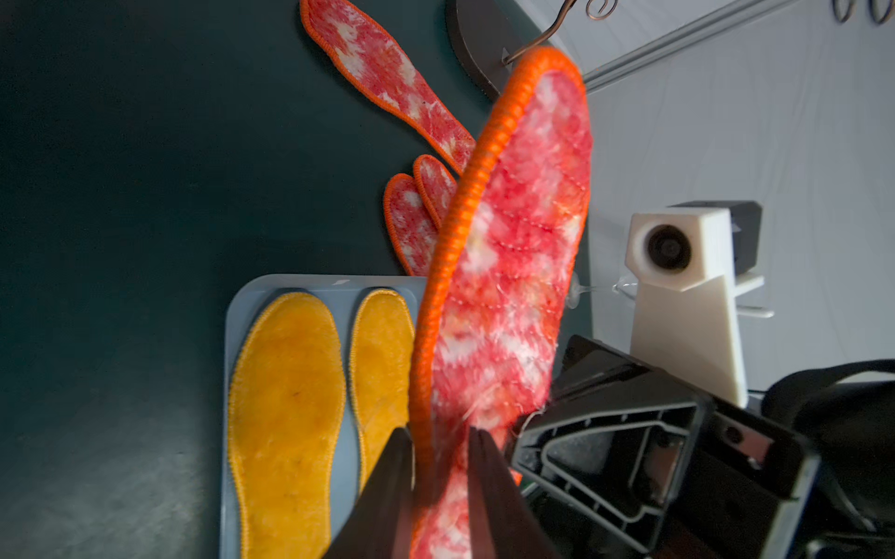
The left-right offset of the crosswise yellow insole at [287, 387] with respect to the end effector is 11 cm left.
The distance from the camera to the crosswise yellow insole at [287, 387] is 22 cm.
